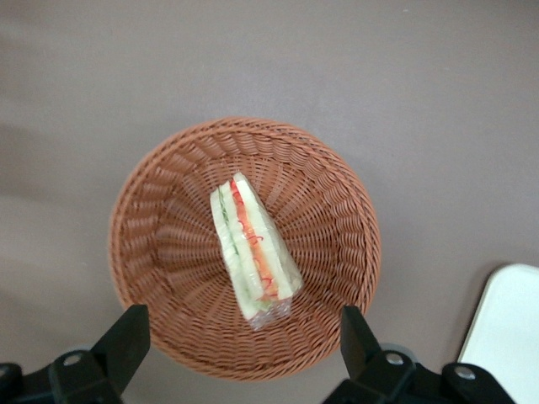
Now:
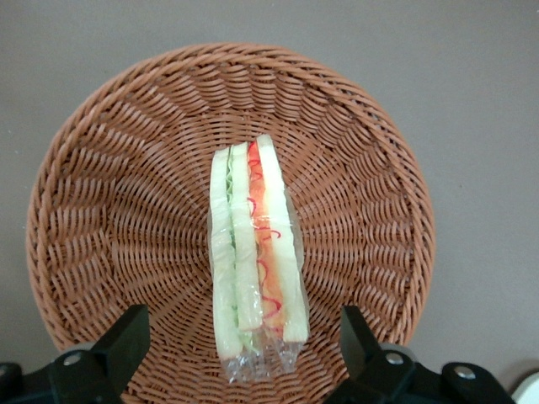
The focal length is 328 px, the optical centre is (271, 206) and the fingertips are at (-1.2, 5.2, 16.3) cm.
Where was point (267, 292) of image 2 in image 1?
[263, 275]
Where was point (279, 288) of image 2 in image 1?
[268, 270]
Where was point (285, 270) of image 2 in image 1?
[269, 259]
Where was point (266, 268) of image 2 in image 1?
[259, 261]
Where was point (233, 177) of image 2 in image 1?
[226, 208]
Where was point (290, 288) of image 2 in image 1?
[275, 268]
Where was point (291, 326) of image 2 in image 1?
[281, 290]
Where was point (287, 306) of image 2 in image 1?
[275, 279]
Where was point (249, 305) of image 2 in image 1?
[253, 285]
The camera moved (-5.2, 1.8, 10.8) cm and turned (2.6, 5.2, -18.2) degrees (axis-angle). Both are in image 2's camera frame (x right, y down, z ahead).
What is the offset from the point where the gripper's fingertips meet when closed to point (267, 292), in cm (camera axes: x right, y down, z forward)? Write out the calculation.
In image 1: (263, 275)
Lens distortion: small
Corrected for the turn = (263, 275) rotated by (-2.6, -5.2, 18.2) degrees = (209, 280)
Shift in x = 209 - 267 = -58 px
Pixels from centre = 209 - 271 = -62 px
Depth = (focal length * move right - pixels from centre * move ahead) / shift = (328 * (-5.2) - (-62) * 10.8) / (-58) = (-1705.6 - (-669.6)) / (-58) = -1036 / (-58) = 17.9 cm
Right of the camera = (x - centre x) * depth / focal length = (267 - 271) * 17.9 / 328 = -0.2 cm
Down from the camera = (y - centre y) * depth / focal length = (292 - 206) * 17.9 / 328 = 4.7 cm
From the fingertips = (right, down, depth) - fingertips = (-0.2, 4.7, 17.9) - (-1.2, 5.2, 16.3) = (1.0, -0.5, 1.6) cm
If I closed now, would that point be between the fingertips? no
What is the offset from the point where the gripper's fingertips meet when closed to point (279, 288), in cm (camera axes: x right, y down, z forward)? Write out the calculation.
In image 1: (268, 270)
Lens distortion: small
Corrected for the turn = (268, 270) rotated by (-2.6, -5.2, 18.2) degrees = (216, 277)
Shift in x = 216 - 279 = -63 px
Pixels from centre = 216 - 271 = -55 px
Depth = (focal length * move right - pixels from centre * move ahead) / shift = (328 * (-5.2) - (-55) * 10.8) / (-63) = (-1705.6 - (-594)) / (-63) = -1111.6 / (-63) = 17.6 cm
Right of the camera = (x - centre x) * depth / focal length = (279 - 271) * 17.6 / 328 = 0.4 cm
Down from the camera = (y - centre y) * depth / focal length = (288 - 206) * 17.6 / 328 = 4.4 cm
From the fingertips = (right, down, depth) - fingertips = (0.4, 4.4, 17.6) - (-1.2, 5.2, 16.3) = (1.6, -0.8, 1.3) cm
If I closed now, would that point be between the fingertips? no
